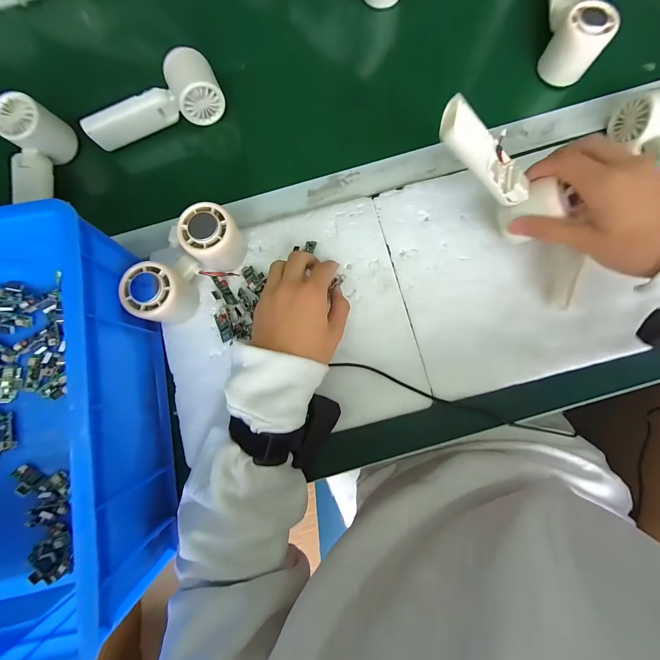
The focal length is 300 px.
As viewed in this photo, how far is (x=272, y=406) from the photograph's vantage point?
23.4cm

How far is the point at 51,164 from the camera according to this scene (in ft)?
1.184

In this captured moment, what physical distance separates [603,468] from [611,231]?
0.324 metres

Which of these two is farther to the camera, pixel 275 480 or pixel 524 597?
pixel 275 480

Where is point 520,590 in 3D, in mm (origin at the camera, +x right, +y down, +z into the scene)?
(127, 174, 198)

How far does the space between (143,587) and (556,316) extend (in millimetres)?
473

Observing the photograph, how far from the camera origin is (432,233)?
13.45 inches

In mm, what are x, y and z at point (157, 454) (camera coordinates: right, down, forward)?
(-181, 131, 312)

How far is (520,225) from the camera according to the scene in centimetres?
28.6

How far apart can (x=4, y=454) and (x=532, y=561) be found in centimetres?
50.2

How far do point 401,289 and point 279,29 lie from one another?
660 millimetres

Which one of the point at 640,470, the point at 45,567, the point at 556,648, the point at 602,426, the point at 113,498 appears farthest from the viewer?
the point at 602,426

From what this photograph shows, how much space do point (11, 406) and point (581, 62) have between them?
2.464ft

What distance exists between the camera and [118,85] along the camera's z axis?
0.607 metres

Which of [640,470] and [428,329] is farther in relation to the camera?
[640,470]

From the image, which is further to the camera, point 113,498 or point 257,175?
point 257,175

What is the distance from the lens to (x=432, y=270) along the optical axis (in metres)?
0.336

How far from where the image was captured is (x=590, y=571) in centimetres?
20.3

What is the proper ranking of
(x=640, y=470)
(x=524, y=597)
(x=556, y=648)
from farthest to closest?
1. (x=640, y=470)
2. (x=524, y=597)
3. (x=556, y=648)

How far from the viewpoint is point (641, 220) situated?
0.216 m

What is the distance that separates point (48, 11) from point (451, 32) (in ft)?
2.394

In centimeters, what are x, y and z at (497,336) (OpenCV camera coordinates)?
(18.0, 0.7, 32.0)

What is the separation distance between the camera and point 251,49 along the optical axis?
2.011ft
